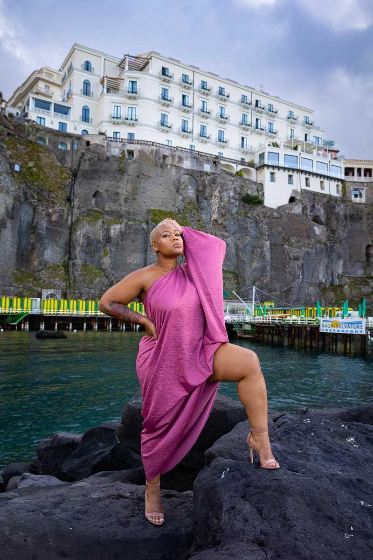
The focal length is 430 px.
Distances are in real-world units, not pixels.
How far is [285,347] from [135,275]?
99.5 feet

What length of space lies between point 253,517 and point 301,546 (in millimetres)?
363

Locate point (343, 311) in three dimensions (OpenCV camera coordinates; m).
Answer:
(14.03, 2.81, 38.00)

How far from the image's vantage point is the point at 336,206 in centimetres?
6512

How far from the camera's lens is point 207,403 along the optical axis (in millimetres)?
3287

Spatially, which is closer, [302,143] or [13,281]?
[13,281]

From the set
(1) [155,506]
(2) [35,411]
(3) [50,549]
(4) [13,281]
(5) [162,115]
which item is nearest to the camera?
(3) [50,549]

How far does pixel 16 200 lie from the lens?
154 ft

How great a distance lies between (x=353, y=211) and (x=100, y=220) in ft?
128

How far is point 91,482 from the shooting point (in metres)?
4.28

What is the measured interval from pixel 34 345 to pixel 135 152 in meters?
35.3

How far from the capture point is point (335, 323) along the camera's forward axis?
99.5 feet

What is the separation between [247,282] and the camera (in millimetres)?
55938

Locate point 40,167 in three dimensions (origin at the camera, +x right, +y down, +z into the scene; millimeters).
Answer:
(-17405, -13395, 50906)

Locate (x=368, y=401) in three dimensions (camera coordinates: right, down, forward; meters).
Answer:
(5.68, 3.80, 13.32)

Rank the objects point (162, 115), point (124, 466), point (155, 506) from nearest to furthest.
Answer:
point (155, 506) → point (124, 466) → point (162, 115)

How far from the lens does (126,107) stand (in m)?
56.2

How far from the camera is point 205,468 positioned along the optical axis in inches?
126

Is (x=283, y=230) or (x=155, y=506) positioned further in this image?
(x=283, y=230)

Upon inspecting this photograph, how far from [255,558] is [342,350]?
1241 inches

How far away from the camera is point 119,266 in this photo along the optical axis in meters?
51.6

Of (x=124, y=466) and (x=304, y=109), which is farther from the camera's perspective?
(x=304, y=109)

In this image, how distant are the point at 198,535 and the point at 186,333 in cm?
132
